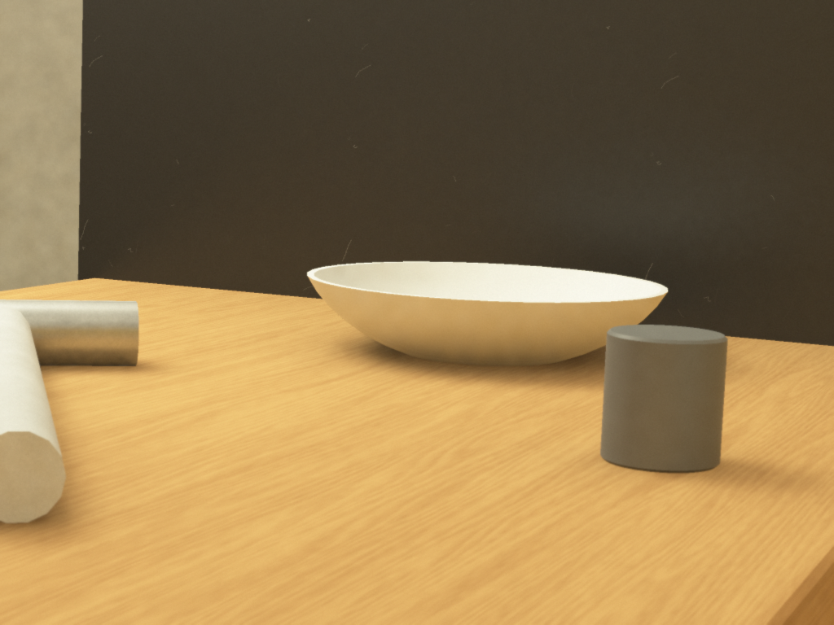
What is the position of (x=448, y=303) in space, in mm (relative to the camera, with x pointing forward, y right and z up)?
(739, 13, 4)

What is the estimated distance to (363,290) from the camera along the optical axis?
75.6cm

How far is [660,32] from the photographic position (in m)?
0.913

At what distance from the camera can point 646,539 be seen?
48.5 cm

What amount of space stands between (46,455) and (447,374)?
304 millimetres

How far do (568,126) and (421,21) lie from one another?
101 millimetres

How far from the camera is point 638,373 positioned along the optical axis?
1.872ft

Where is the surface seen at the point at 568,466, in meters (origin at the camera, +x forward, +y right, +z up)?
(0.576, 0.049, -0.050)

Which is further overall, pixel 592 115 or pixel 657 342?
pixel 592 115

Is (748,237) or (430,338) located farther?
(748,237)

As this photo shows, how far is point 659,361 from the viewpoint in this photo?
1.861 feet

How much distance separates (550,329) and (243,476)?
238 mm

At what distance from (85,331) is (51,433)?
0.239m

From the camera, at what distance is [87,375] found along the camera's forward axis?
2.342 ft

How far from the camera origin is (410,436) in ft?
2.019

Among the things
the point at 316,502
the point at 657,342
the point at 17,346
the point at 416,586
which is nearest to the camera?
the point at 416,586

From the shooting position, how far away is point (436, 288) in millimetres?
884
